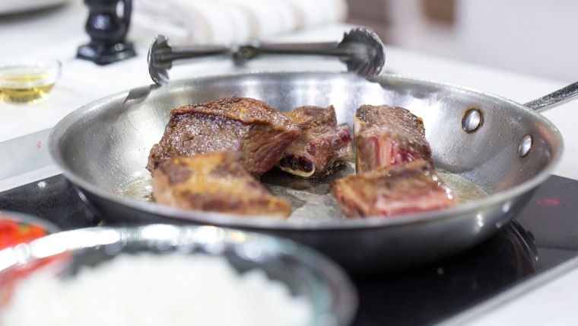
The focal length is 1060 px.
i need the depth for the metal tongs
A) 1261 millimeters B) 742 millimeters
Answer: B) 742 millimeters
i need the depth for the stainless steel frying pan
A) 584 millimeters B) 931 millimeters
Answer: A) 584 millimeters
i need the depth for the browned meat piece at [227, 132]
A) 225 millimeters B) 136 millimeters C) 616 millimeters D) 372 millimeters
Answer: C) 616 millimeters
Taking depth into account, what's the distance between the metal tongs at [346, 50] and the browned meat piece at [227, 132]?
A) 76 millimeters B) 335 millimeters C) 36 millimeters D) 159 millimeters
Answer: D) 159 millimeters
